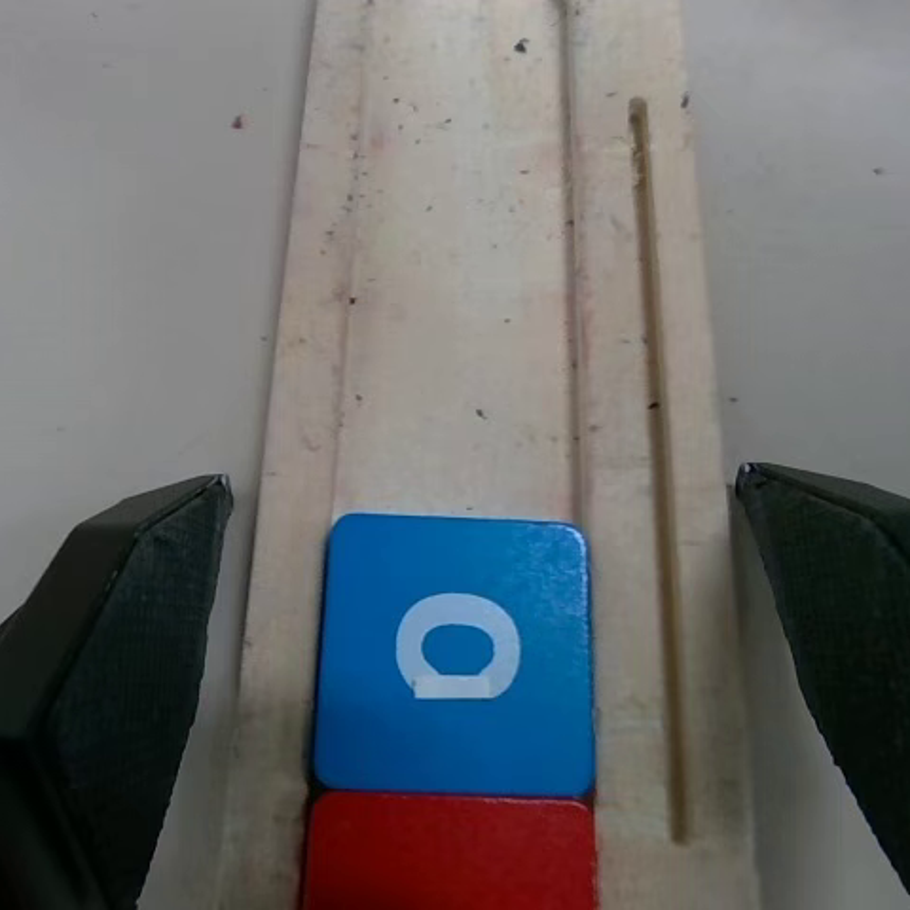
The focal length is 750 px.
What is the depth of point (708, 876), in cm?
8.7
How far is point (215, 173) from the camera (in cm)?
12.0
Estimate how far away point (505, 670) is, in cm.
8.8
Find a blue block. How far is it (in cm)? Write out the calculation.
Location: (455, 672)
Edges: (452, 793), (463, 520)
Size in the image = √((463 - 452)² + (793 - 520)²) = 273 px
Real size ≈ 3.2 cm
Distance = focal length × real size / size in the image = 750 × 3.2 / 273 = 8.8 cm
